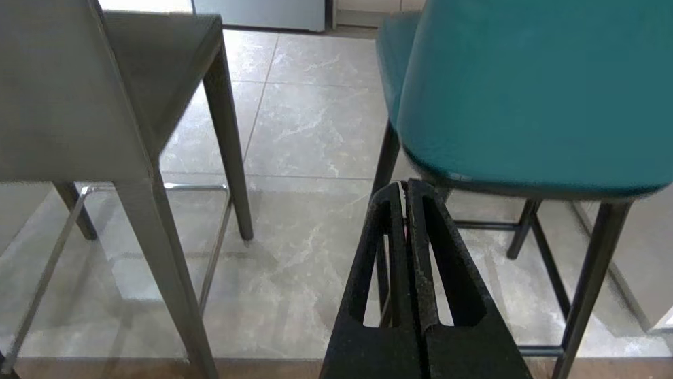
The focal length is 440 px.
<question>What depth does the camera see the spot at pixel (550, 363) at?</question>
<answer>about 92.2 cm</answer>
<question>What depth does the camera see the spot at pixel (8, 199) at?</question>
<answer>about 115.0 cm</answer>
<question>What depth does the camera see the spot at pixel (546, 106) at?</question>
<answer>about 41.2 cm</answer>
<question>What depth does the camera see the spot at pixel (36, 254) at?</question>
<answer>about 112.7 cm</answer>
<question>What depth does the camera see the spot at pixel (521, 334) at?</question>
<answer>about 97.8 cm</answer>
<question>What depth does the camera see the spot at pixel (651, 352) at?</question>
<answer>about 94.4 cm</answer>
